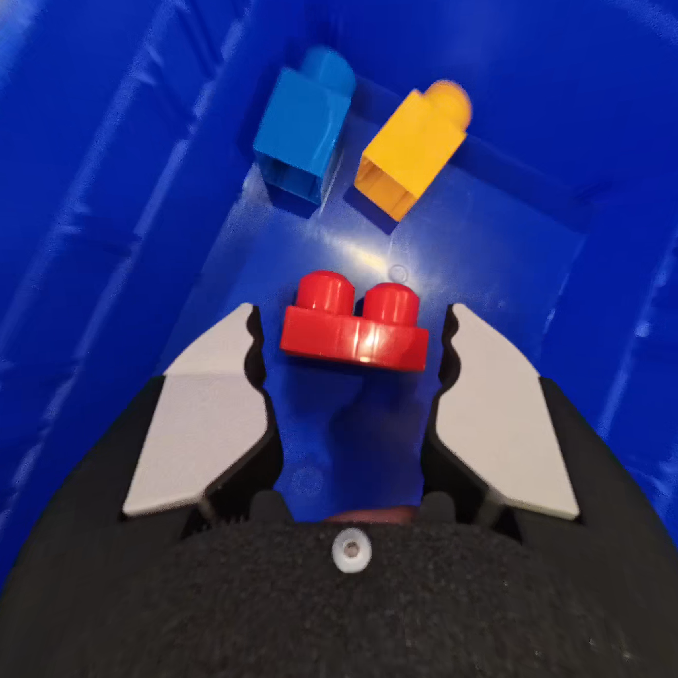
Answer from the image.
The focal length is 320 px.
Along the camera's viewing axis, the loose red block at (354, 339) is 137 mm out.
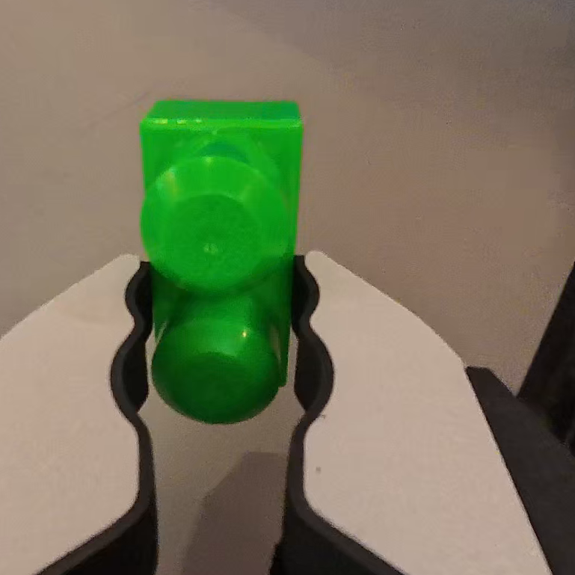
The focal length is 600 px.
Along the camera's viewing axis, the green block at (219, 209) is 102 mm out.
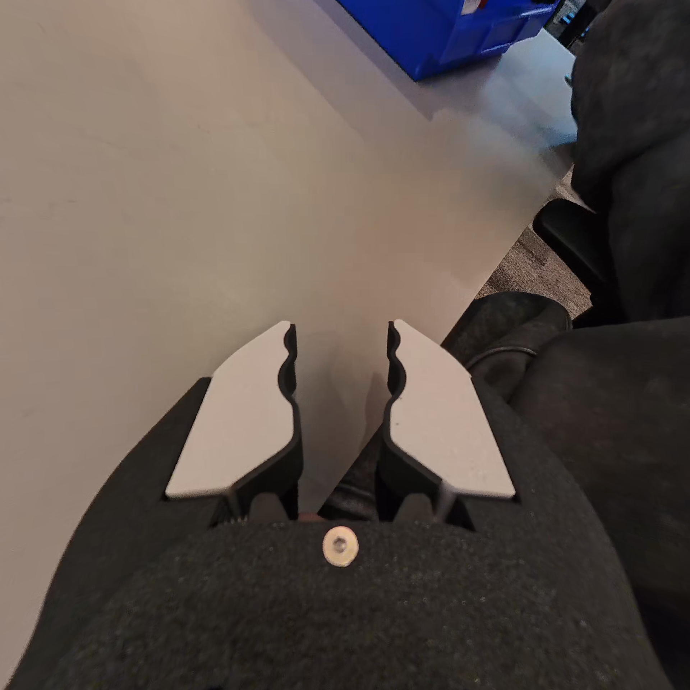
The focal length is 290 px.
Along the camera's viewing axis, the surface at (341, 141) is 227 mm out.
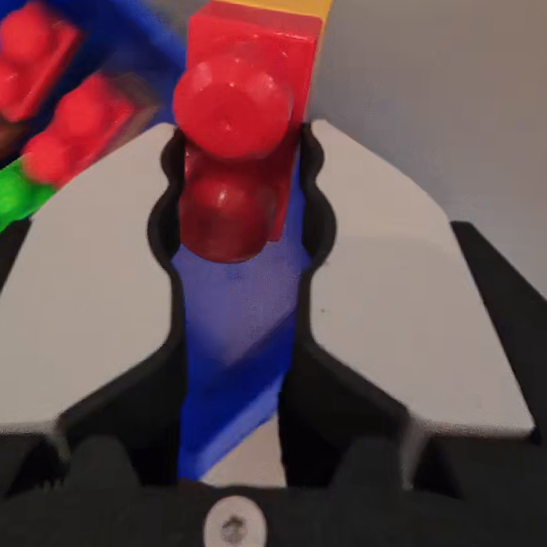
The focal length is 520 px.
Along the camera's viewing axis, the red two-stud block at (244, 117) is 108 mm out.
